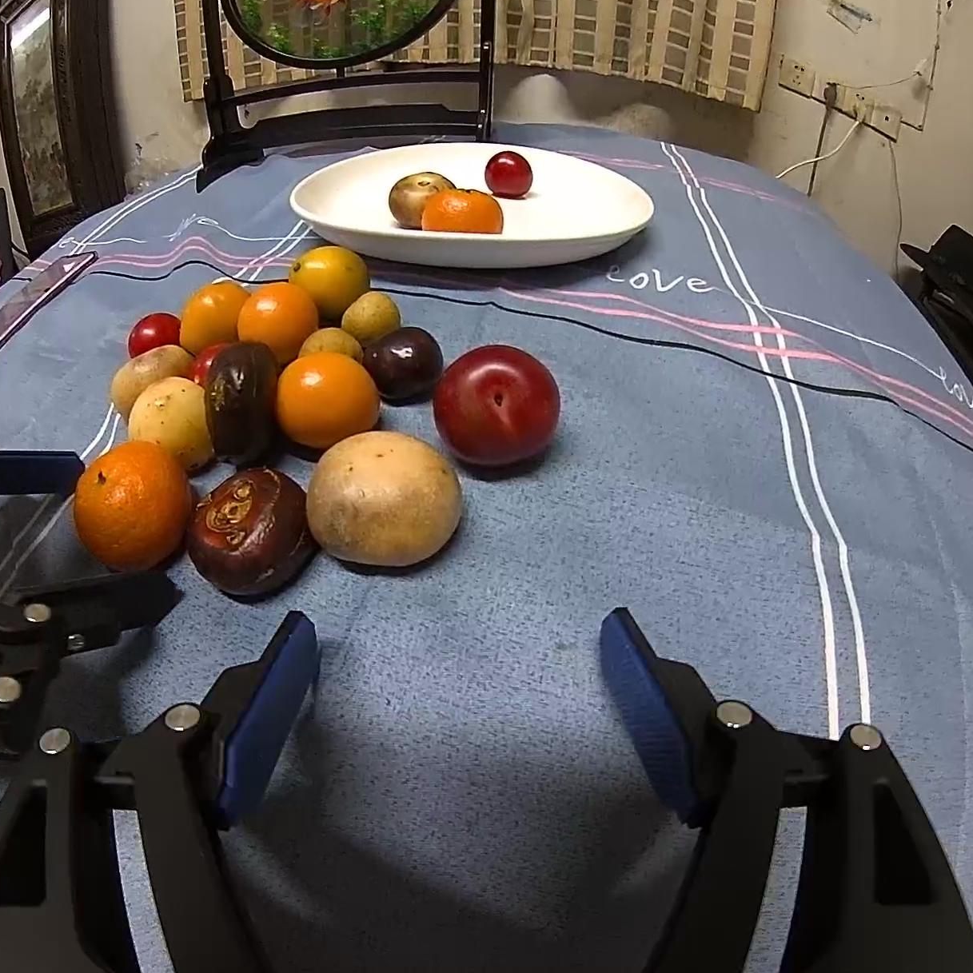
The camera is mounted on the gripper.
distance camera the tan calyx
A) 50 cm
B) 13 cm
C) 26 cm
Answer: B) 13 cm
Check whether the large dark red plum measures more than 6 cm from side to side.
A) No
B) Yes
Answer: A) No
What is the Euclidean distance between the large dark red plum at (496, 404) and the tan calyx at (231, 512)?
A) 5 cm
B) 9 cm
C) 3 cm
Answer: B) 9 cm
